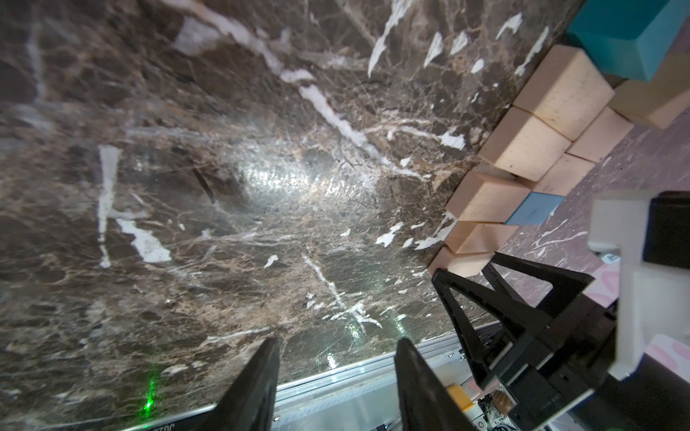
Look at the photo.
Question: What's the depth to the teal rectangular block seen at (621, 27)?
Answer: 10.3 cm.

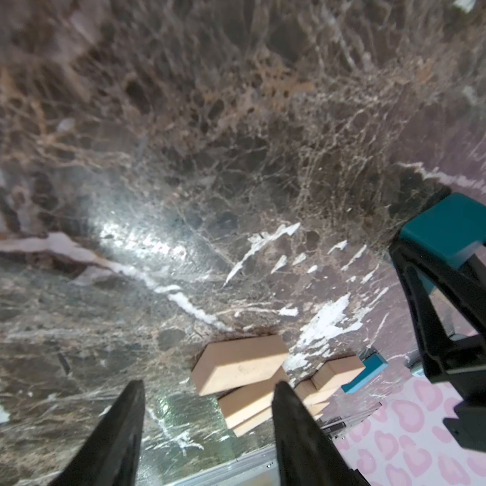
Question: What's the depth to the teal rectangular block seen at (375, 363)?
Answer: 33.2 cm.

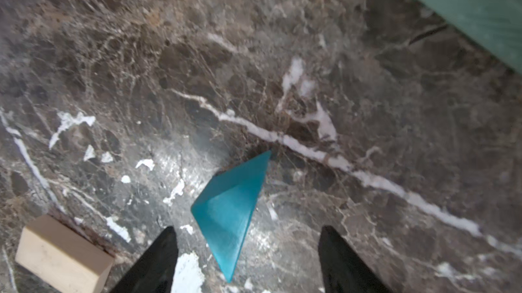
Question: What's the depth to the teal triangle seen at (224, 205)?
Answer: 9.9 cm.

